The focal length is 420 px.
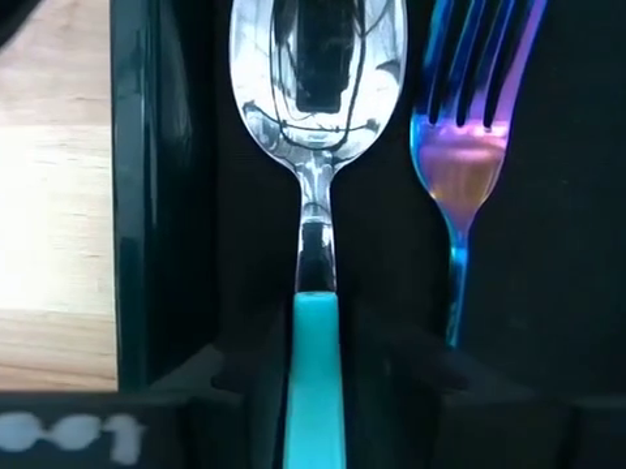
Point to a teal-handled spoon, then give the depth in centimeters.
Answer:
(314, 78), 9.3 centimeters

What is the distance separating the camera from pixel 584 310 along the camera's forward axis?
111 mm

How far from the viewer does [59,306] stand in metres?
0.10

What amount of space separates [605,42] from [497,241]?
5.2 centimetres

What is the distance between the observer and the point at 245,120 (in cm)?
9.4

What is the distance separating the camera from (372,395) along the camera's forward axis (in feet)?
0.28

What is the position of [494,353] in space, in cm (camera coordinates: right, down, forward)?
(4.6, 3.0, 11.1)

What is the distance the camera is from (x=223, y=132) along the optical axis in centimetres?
10.0

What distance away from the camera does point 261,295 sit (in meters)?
0.10

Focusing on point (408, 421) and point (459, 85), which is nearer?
point (408, 421)

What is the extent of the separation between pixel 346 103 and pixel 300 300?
0.05 m

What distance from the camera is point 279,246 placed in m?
0.10

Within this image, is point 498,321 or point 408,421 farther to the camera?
point 498,321

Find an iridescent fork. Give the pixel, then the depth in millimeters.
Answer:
(462, 170), 103 millimeters

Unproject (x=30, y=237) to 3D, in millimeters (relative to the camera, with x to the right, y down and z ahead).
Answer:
(-71, 1, 100)

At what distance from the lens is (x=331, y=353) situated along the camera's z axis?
0.327 feet

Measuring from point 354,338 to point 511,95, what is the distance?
0.220ft

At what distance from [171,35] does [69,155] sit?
0.04 m
